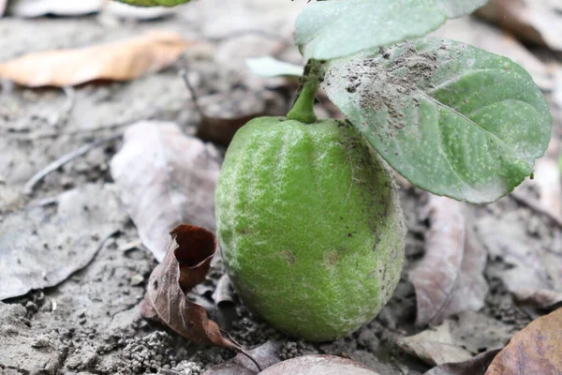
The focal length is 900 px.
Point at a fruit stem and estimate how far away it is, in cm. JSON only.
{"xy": [307, 93], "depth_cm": 29.8}
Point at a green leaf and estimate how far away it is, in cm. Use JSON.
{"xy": [445, 114], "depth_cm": 27.5}
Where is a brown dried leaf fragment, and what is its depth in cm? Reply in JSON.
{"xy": [164, 181], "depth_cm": 36.1}
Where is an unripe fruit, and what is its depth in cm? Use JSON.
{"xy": [308, 226], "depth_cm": 27.8}
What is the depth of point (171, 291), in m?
0.291
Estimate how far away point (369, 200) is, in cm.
28.5
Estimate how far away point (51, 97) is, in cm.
44.4
